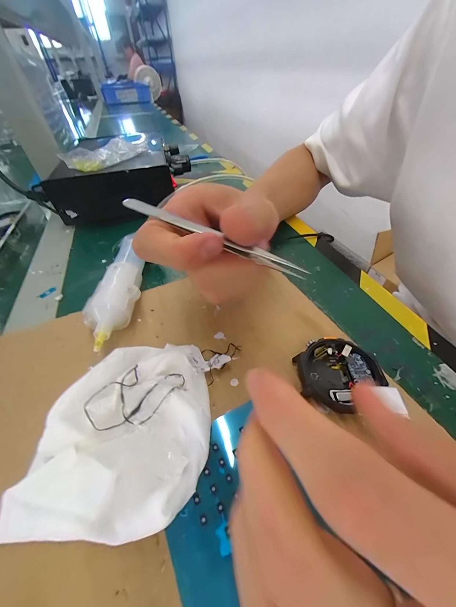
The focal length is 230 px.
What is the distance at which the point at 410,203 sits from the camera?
24.5cm

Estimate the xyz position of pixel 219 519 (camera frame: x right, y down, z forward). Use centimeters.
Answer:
(-0.4, 9.9, 10.4)

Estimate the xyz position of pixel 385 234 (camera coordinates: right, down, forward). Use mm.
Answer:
(625, -276, 908)

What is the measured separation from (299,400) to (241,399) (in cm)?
8.0

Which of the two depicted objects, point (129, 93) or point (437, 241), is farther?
point (129, 93)

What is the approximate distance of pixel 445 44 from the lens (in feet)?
0.622

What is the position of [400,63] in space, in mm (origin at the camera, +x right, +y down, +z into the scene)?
(167, -233, 222)

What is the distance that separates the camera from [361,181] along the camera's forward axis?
0.959 ft

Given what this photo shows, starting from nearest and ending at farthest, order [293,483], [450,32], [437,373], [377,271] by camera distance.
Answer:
[293,483] → [437,373] → [450,32] → [377,271]

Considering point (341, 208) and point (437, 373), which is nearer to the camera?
point (437, 373)

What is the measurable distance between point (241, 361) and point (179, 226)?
3.85 inches

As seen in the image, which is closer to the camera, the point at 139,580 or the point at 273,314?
the point at 139,580

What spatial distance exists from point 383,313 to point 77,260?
32.7 cm

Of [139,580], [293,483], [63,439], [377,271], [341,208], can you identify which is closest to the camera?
[293,483]

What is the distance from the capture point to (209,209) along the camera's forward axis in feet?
0.472

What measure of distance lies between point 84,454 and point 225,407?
7.4cm

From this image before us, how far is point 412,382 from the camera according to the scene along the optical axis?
0.158m

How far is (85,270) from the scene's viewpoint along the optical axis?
0.256 meters

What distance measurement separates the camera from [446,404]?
14.8 centimetres

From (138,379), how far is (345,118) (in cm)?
36.3

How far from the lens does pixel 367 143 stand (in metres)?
0.267

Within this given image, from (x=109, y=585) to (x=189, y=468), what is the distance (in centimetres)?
4.8

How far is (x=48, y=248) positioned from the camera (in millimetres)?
283
